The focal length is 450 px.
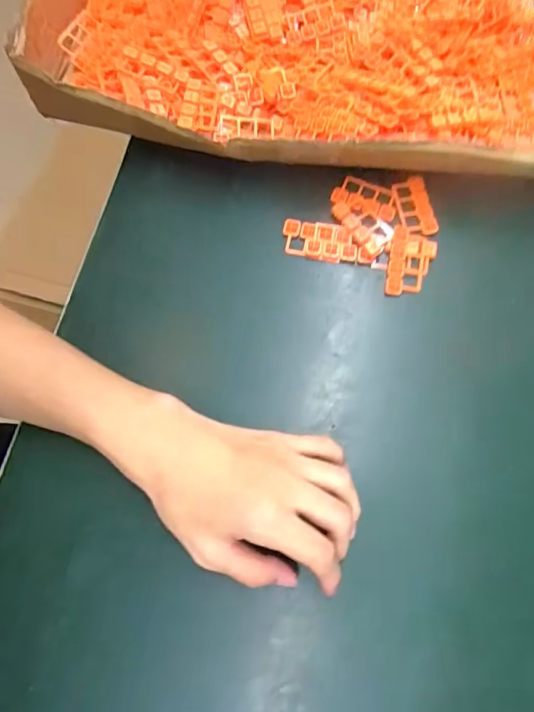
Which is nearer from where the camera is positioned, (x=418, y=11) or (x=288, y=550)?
(x=288, y=550)

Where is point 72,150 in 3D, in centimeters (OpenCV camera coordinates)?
(-72.7, -79.7, 181.6)

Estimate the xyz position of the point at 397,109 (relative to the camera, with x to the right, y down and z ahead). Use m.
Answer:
(0.109, -0.203, 0.352)

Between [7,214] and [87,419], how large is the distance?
2.104m

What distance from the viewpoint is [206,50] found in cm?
38.6

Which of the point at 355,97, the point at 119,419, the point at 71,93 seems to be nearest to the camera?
the point at 119,419

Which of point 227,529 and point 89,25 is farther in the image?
point 89,25

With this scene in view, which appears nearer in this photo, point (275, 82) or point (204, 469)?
point (204, 469)

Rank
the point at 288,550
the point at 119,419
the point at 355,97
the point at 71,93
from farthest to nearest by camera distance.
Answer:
the point at 355,97
the point at 71,93
the point at 119,419
the point at 288,550

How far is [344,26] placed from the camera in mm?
396

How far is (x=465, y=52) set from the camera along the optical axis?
36.8cm

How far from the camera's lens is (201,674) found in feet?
1.516

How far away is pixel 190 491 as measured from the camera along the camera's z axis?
271 millimetres

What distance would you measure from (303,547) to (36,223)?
2099 mm

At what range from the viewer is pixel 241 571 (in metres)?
0.275

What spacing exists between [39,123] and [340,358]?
1971 mm

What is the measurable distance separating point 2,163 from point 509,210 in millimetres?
2064

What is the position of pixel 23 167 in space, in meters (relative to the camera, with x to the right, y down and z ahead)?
(-0.945, -0.757, 1.904)

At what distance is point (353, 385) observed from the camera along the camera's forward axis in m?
0.331

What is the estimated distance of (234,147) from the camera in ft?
1.114

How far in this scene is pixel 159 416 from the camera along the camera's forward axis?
0.289 m

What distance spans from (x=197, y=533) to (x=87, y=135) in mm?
1817
